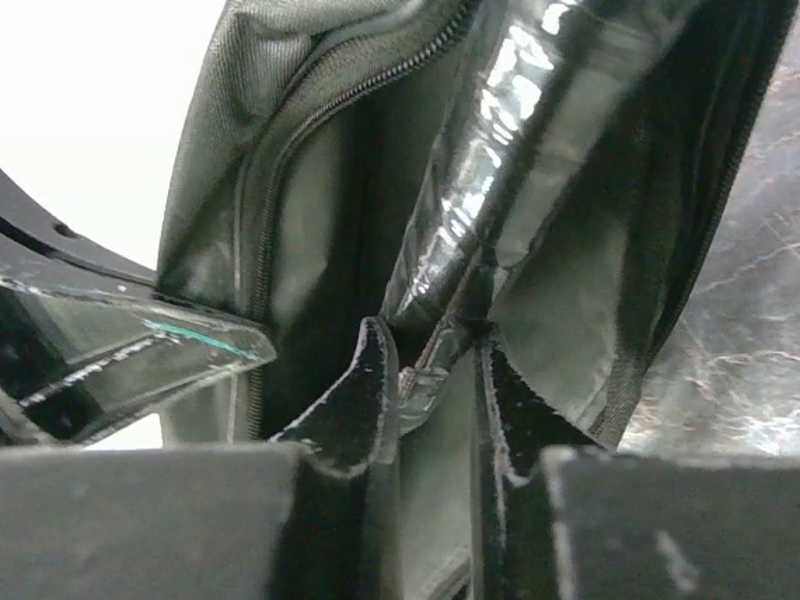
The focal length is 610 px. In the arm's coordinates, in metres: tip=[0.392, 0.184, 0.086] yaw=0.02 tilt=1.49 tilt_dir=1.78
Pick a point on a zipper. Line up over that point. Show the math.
Zipper: pixel (453, 31)
Spot straight below the gripper: (583, 356)
Error right in the picture ≈ 0.058 m, after correcting for the viewing angle (in raw pixels, the point is left of the landing spot)
Error up in the picture ≈ 0.035 m
Picture right, in the arm's axes = (cos(yaw), sin(yaw)) = (cos(0.02), sin(0.02)) = (1.000, 0.020)
Picture up, in the arm's axes = (-sin(yaw), cos(yaw)) = (-0.020, 1.000)
Move = error right · picture right + error up · picture up = 0.058 · (1.000, 0.020) + 0.035 · (-0.020, 1.000) = (0.057, 0.036) m
New position = tip + move = (0.392, 0.184) + (0.057, 0.036) = (0.449, 0.220) m
Distance to move = √(0.057² + 0.036²) = 0.067 m
Already lined up (within 0.02 m)? 0.067 ≥ 0.02, so no
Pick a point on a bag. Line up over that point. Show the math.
Bag: pixel (482, 87)
Spot straight below the gripper: (583, 356)
Error right in the picture ≈ 0.064 m, after correcting for the viewing angle (in raw pixels, the point is left of the landing spot)
Error up in the picture ≈ 0.017 m
Picture right, in the arm's axes = (cos(yaw), sin(yaw)) = (cos(0.02), sin(0.02)) = (1.000, 0.020)
Picture up, in the arm's axes = (-sin(yaw), cos(yaw)) = (-0.020, 1.000)
Move = error right · picture right + error up · picture up = 0.064 · (1.000, 0.020) + 0.017 · (-0.020, 1.000) = (0.064, 0.018) m
New position = tip + move = (0.392, 0.184) + (0.064, 0.018) = (0.456, 0.202) m
Distance to move = √(0.064² + 0.018²) = 0.066 m
Already lined up (within 0.02 m)? 0.066 ≥ 0.02, so no
